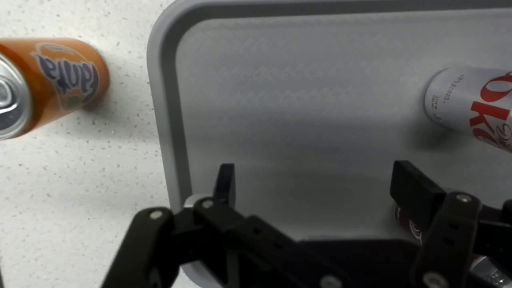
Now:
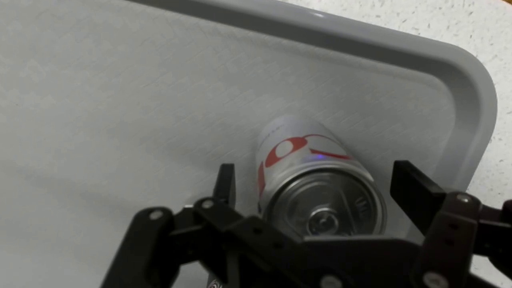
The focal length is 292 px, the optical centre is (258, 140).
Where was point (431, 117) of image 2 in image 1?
out of view
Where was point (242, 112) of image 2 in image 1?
[408, 77]
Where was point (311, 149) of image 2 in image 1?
out of view
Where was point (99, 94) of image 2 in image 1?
[300, 92]
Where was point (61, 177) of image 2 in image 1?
[277, 164]
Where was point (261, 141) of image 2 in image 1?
[442, 93]
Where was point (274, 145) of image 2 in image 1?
[475, 88]
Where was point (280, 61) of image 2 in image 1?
[435, 28]
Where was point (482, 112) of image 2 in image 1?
out of view
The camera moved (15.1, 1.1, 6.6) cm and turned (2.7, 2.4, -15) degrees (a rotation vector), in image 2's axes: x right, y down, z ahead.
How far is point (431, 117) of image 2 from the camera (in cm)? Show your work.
Same point in image 1: out of view, so can't triangulate
Depth by eye ≈ 22.3 cm
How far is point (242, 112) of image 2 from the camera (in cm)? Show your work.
Same point in image 1: (408, 77)
Lens distortion: small
With the camera's turn undone = (408, 77) rotated by (-2.7, -2.4, 15) degrees = (401, 130)
Parallax in x = 401 - 242 = 159 px
Pixels from centre = 401 - 258 = 143 px
Depth = (focal length × move right - pixels from centre × move ahead) / parallax = (292 × 15.1 - 143 × 6.6) / 159 = (4409.2 - 943.8) / 159 = 3465.4 / 159 = 21.8 cm
